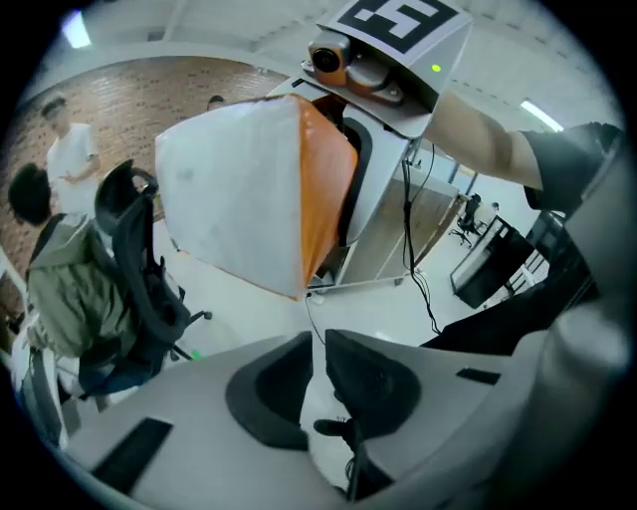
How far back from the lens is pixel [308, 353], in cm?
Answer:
7.4
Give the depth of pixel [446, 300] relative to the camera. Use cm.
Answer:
187.6
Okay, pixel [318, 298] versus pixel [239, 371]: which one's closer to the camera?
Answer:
pixel [239, 371]
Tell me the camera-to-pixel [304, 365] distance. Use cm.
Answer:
7.0
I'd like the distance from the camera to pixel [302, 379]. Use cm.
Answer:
6.8
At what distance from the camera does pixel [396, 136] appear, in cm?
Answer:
9.8
